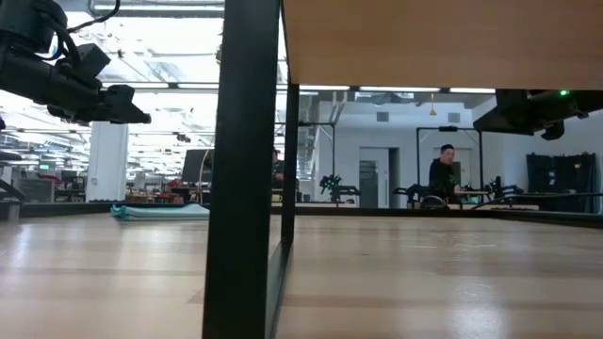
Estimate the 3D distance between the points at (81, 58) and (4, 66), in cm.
9.9
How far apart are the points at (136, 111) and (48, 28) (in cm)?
15.7
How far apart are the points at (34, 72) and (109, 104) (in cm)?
9.3
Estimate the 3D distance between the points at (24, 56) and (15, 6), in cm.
6.4
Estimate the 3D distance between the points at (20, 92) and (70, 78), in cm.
6.2
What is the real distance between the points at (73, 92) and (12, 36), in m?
0.090
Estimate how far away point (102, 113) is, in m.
0.458
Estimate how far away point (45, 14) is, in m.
0.420
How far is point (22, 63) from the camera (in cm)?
40.2
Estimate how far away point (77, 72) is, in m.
0.460
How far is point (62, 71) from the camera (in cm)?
44.5
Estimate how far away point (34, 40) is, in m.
0.413
